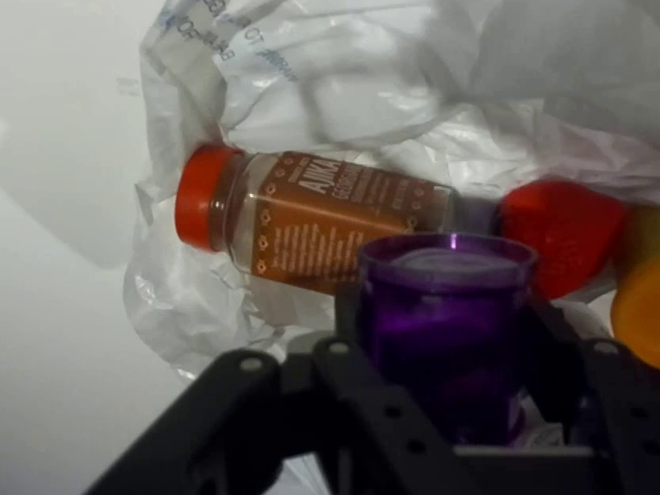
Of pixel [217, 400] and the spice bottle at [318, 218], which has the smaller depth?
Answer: pixel [217, 400]
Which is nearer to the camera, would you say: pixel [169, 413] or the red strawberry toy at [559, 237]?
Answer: pixel [169, 413]
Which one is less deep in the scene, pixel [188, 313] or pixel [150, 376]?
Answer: pixel [188, 313]
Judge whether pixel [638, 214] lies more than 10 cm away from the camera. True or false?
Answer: True.
